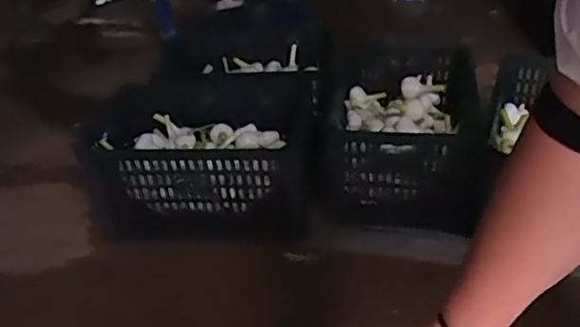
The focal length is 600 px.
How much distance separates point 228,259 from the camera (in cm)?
117.4

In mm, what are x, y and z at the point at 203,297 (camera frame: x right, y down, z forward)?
(-161, 247, 1105)

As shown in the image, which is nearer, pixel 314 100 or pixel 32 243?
pixel 32 243

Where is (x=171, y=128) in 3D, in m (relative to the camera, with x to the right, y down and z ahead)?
(-0.264, -0.077, 1.332)

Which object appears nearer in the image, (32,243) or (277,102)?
(32,243)

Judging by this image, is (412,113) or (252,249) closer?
(252,249)

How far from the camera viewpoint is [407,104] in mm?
1331

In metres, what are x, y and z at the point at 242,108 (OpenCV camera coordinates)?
(-0.108, -0.125, 1.368)

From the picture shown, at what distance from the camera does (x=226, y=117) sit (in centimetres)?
135.6

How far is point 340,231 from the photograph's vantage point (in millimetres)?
1198

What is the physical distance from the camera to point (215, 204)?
1.214 metres

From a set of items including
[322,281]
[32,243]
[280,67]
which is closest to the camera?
[322,281]

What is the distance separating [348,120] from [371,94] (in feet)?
0.443

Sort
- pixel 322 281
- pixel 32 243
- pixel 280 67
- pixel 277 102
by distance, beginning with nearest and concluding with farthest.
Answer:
pixel 322 281 → pixel 32 243 → pixel 277 102 → pixel 280 67

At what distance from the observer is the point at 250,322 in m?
1.084

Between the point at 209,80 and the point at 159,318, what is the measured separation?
1.875 ft

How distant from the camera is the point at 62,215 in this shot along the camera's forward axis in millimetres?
1318

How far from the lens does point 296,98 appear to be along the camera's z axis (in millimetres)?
1400

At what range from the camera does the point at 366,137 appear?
112.7cm

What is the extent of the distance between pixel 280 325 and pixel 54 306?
43.0 cm

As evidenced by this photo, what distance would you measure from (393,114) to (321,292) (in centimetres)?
46.8

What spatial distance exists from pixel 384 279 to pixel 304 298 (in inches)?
5.94

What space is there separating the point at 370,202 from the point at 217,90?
1.435 ft
